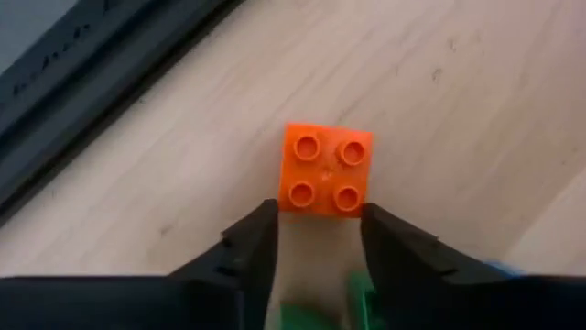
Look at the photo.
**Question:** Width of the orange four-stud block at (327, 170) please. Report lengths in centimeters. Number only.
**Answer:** 3

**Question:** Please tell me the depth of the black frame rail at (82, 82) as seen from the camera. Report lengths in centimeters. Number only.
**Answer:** 11

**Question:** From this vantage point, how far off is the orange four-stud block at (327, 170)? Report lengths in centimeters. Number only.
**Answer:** 10

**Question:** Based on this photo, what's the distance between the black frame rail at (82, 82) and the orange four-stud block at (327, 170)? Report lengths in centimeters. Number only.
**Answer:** 9

